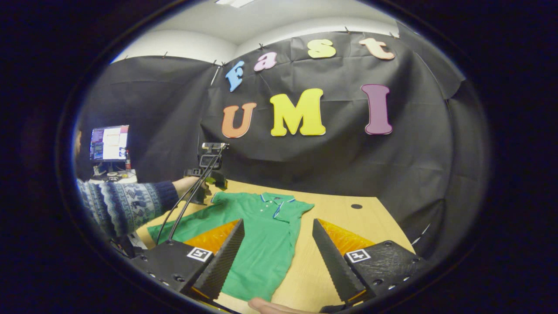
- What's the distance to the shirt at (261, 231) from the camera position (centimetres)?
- About 38.6 centimetres.
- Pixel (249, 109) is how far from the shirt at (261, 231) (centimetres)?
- About 87.2 centimetres.
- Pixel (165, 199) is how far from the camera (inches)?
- About 10.7 inches.
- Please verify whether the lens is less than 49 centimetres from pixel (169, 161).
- Nope.
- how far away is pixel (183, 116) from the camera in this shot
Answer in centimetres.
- About 93.0 centimetres.
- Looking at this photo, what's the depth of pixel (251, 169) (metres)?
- About 0.934 metres.
